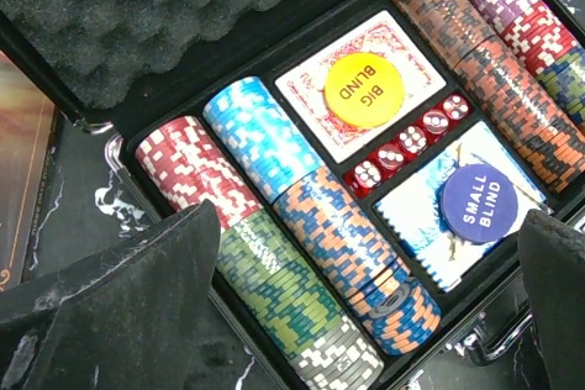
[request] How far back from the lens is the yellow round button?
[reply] Maybe 327 millimetres.
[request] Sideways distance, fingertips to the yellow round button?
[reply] Roughly 4 millimetres left for the yellow round button.
